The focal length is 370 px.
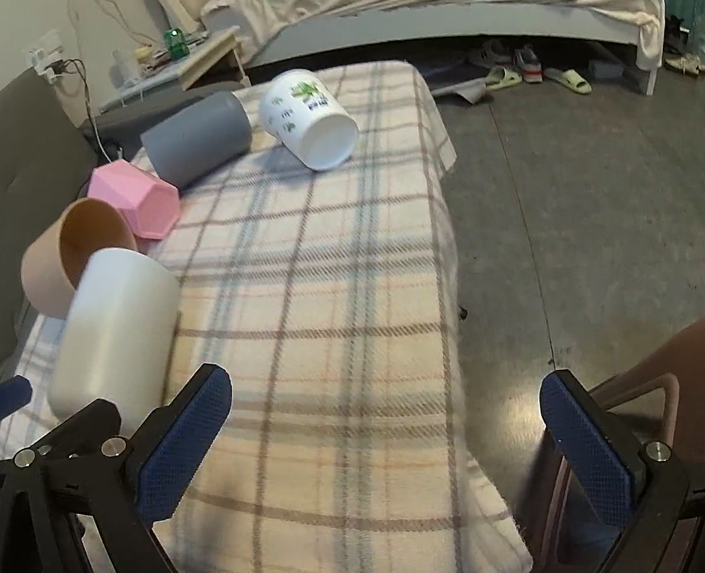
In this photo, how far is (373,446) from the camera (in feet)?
0.541

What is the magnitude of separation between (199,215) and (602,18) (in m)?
1.585

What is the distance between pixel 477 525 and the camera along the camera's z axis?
0.153 m

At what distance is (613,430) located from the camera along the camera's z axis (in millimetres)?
68

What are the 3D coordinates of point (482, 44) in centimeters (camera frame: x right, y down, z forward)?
(60.1, -115.4, 142.6)

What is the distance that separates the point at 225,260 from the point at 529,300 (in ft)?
2.279

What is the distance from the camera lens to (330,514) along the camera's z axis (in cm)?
14.9

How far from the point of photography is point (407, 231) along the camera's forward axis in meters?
0.240

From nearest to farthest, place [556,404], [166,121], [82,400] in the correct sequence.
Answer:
[556,404], [82,400], [166,121]

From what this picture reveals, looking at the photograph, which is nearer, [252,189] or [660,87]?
[252,189]

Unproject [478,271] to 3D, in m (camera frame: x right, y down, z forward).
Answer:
(0.295, -0.033, 0.837)

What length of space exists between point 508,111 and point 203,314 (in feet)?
4.459

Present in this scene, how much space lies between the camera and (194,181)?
351mm

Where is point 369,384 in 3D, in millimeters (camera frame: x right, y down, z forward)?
(8, 50, 185)

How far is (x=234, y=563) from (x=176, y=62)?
1294mm

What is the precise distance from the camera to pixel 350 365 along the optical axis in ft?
0.635

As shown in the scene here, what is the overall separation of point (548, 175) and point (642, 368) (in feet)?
2.654

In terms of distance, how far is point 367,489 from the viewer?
15.3cm

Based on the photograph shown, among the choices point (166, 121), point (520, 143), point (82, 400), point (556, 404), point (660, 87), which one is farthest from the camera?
point (660, 87)

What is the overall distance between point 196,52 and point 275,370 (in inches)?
48.78

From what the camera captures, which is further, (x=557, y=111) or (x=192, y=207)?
(x=557, y=111)

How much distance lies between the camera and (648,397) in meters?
0.276

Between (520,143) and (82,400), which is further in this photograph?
(520,143)
